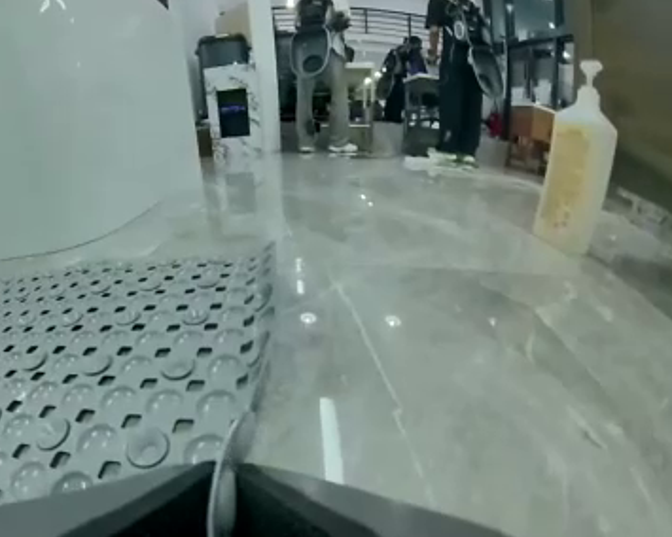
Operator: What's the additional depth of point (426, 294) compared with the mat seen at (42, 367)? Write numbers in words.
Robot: fifteen centimetres
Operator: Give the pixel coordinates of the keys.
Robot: not in the image
